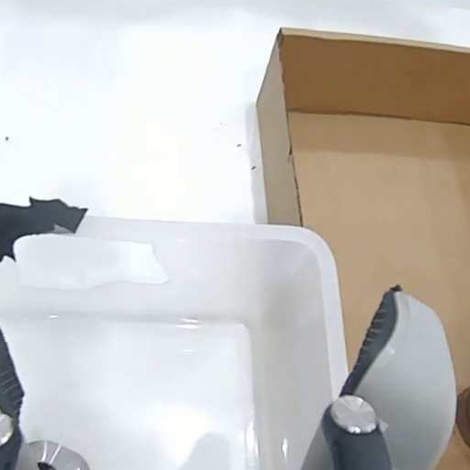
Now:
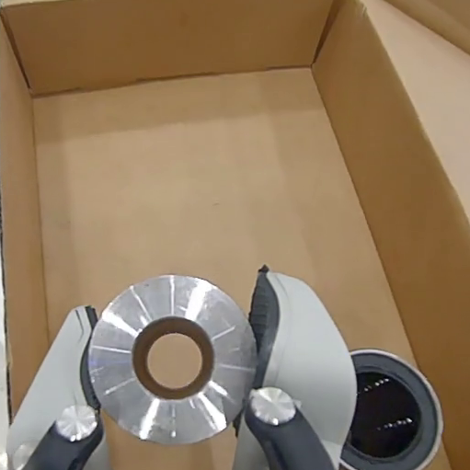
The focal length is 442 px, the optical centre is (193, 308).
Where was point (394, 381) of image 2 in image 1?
out of view
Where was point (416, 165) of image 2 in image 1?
out of view
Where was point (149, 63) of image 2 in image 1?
[364, 101]
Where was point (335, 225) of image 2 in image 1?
out of view
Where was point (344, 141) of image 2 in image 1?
out of view
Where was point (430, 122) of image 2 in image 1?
out of view
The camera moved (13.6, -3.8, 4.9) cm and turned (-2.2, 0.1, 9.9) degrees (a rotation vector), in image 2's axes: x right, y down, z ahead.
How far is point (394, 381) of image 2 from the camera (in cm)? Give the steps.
Same point in image 1: out of view, so can't triangulate
Depth ≈ 17.5 cm
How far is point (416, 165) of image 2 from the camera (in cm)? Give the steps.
Same point in image 1: out of view, so can't triangulate
Depth ≈ 22.9 cm
